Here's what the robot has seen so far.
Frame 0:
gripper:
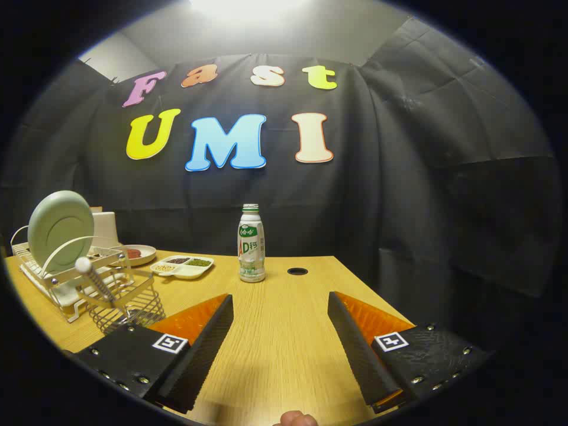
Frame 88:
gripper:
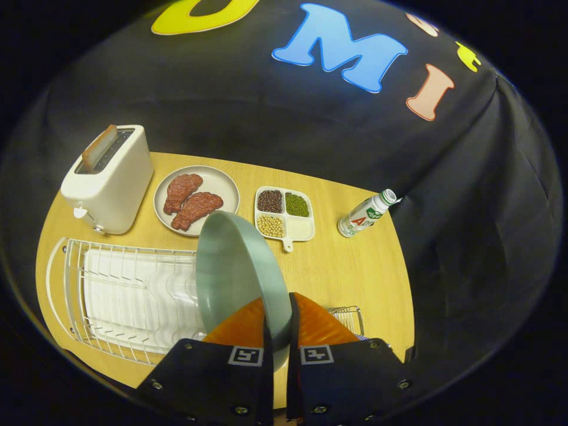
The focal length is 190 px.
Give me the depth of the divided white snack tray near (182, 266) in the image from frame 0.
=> approximately 444 millimetres
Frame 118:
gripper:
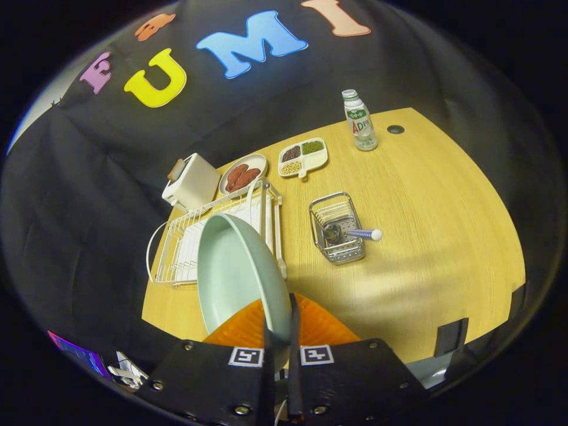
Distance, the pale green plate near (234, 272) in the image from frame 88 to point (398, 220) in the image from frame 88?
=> approximately 988 millimetres
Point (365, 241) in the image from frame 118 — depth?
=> approximately 333 millimetres
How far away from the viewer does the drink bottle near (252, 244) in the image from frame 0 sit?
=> approximately 412 millimetres
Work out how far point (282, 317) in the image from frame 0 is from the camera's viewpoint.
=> approximately 258 millimetres
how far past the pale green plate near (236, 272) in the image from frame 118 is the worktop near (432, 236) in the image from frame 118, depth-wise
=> approximately 53 millimetres
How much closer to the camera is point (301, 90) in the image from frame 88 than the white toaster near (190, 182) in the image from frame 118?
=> 160 millimetres
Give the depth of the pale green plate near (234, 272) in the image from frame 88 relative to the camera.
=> approximately 222 millimetres
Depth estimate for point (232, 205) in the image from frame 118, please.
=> approximately 593 millimetres
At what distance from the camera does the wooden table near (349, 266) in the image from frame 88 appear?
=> approximately 483 millimetres
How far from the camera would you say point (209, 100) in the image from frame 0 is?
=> approximately 760 millimetres
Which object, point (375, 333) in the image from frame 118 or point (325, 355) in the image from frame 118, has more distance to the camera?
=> point (375, 333) in the image from frame 118
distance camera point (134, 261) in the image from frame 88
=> approximately 293 millimetres
